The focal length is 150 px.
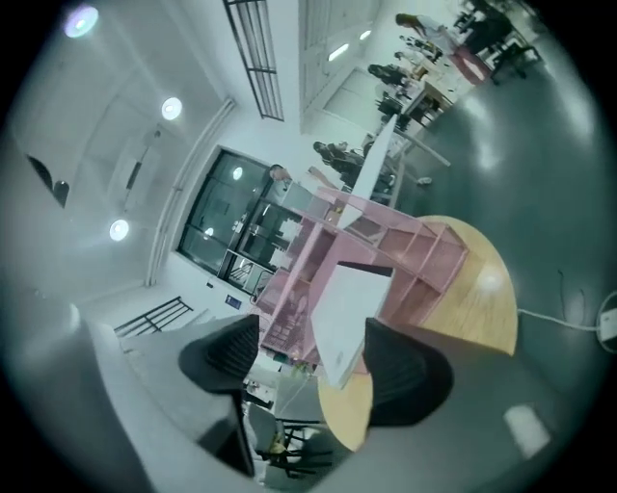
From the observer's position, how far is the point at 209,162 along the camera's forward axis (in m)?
3.29

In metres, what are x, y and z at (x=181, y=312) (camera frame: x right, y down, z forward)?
(-3.440, 1.750, 2.949)

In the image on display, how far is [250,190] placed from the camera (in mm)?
3628

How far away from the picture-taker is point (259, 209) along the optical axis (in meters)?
3.64

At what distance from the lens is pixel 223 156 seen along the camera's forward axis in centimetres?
351.9

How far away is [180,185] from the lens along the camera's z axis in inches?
116.81

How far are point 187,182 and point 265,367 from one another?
5.49 metres

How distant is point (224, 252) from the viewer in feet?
12.05

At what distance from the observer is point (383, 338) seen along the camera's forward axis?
0.07 meters

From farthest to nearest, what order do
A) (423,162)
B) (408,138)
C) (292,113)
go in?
1. (292,113)
2. (423,162)
3. (408,138)

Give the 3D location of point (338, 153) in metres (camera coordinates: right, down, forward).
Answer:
(0.450, -1.478, 2.039)

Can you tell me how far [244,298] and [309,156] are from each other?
400.1 centimetres

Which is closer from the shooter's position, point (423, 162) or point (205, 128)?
point (423, 162)

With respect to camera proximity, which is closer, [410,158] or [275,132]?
[410,158]

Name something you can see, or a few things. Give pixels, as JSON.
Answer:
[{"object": "organizer", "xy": [424, 259]}, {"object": "notebook", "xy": [346, 313]}]

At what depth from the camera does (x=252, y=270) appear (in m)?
3.71

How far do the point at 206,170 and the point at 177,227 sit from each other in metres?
1.82

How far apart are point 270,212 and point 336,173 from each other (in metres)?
1.98
